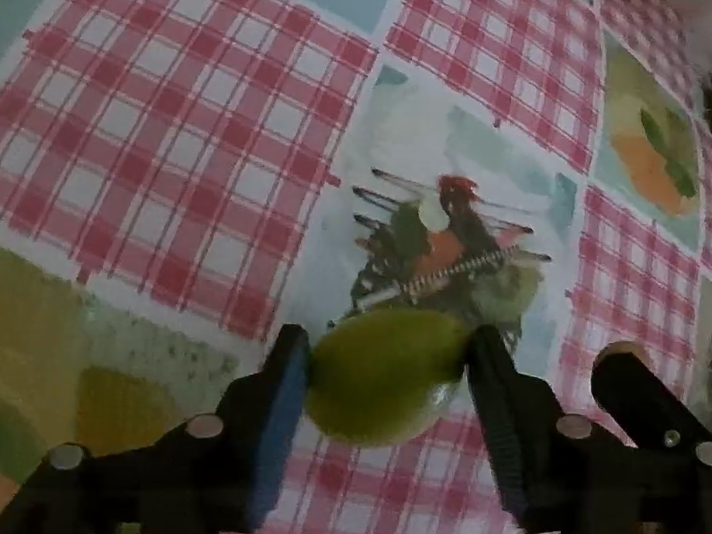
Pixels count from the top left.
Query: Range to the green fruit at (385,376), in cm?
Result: 10.3 centimeters
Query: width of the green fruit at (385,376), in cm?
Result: 3.6 centimeters
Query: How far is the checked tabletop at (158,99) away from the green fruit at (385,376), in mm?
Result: 114 millimeters
